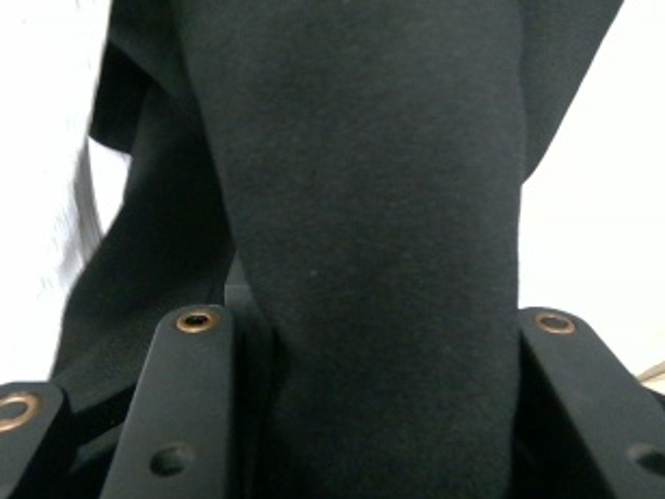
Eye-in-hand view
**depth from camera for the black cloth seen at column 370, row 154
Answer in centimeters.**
I'd estimate 7 centimeters.

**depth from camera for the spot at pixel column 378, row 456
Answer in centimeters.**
I'd estimate 7 centimeters.

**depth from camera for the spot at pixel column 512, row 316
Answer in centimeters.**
I'd estimate 7 centimeters.

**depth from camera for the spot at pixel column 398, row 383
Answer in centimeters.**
I'd estimate 7 centimeters.

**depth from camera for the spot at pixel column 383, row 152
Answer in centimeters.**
I'd estimate 6 centimeters.

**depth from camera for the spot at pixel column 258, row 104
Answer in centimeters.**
I'd estimate 7 centimeters.

